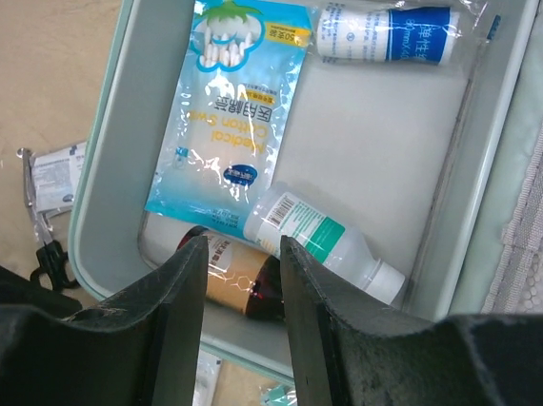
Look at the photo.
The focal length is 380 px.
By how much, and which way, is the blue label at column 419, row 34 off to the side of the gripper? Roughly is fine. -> 105 mm right
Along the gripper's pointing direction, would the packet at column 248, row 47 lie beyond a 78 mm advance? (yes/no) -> yes
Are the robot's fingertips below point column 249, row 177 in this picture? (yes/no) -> yes
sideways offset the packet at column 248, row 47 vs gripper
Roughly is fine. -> 3 mm right
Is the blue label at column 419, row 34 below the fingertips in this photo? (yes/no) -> no
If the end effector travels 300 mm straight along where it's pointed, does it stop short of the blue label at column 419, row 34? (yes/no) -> no
